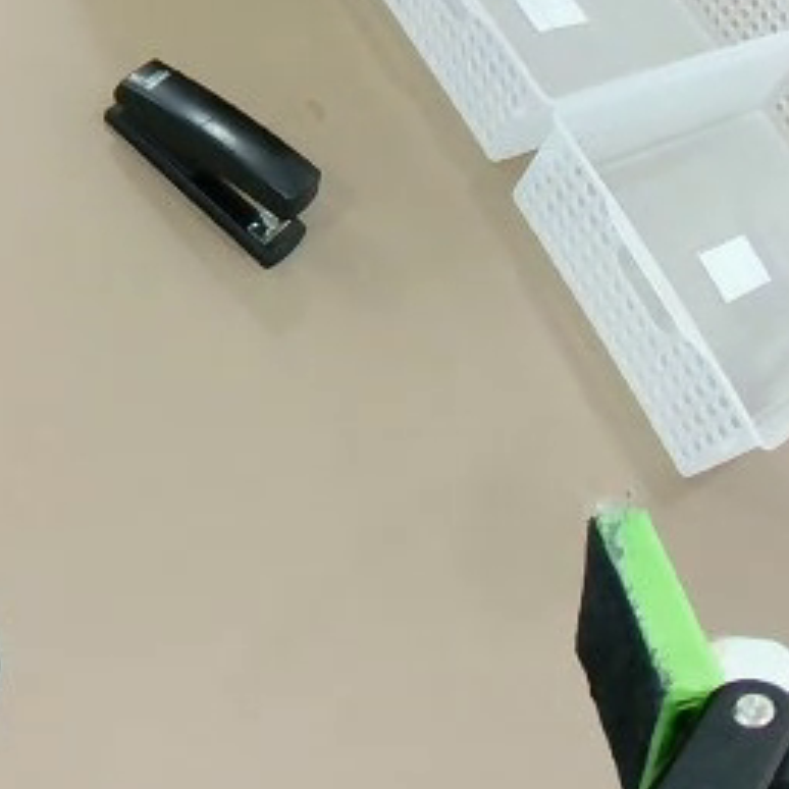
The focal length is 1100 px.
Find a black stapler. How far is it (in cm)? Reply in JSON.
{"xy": [233, 169], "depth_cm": 53.3}
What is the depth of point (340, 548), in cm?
49.5
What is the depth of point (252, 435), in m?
0.511
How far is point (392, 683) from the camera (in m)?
0.467
